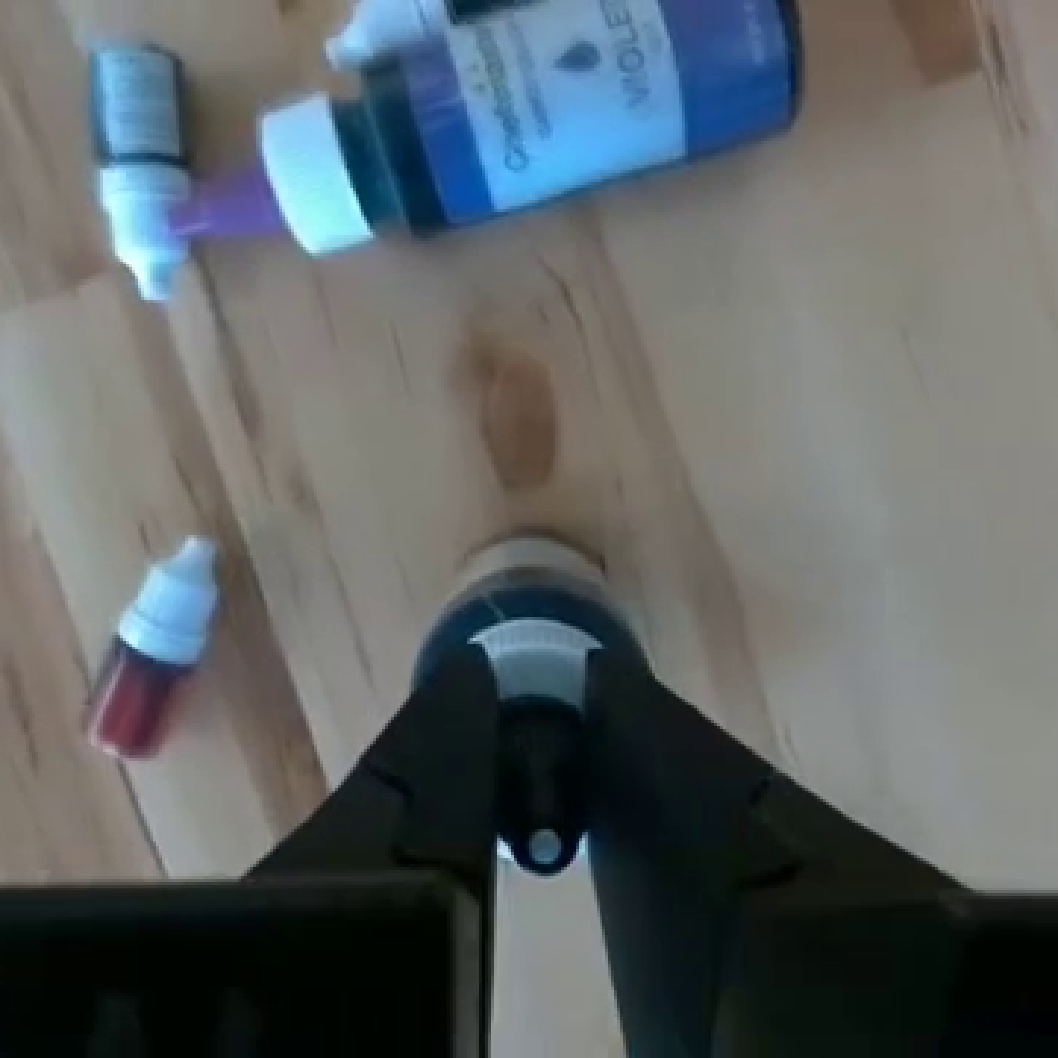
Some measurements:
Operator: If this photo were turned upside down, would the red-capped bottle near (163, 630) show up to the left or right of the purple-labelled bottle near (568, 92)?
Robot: right
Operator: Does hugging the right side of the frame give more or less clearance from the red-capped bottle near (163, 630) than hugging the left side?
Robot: more
